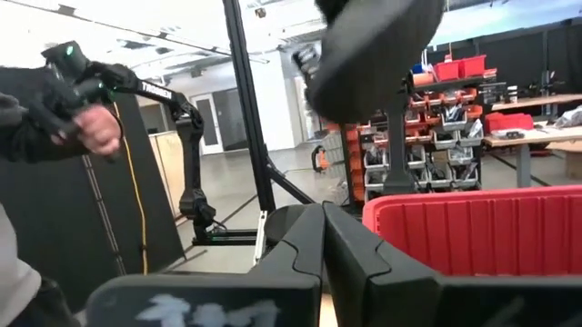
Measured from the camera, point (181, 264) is 2.9 m away.
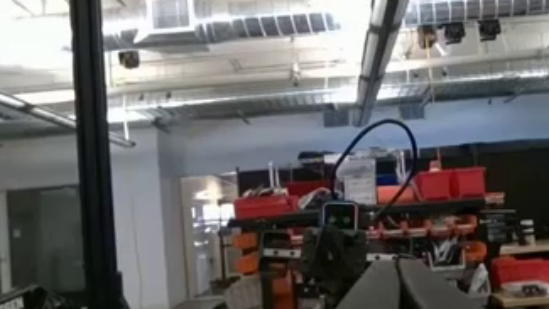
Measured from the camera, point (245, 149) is 5.8 m away.
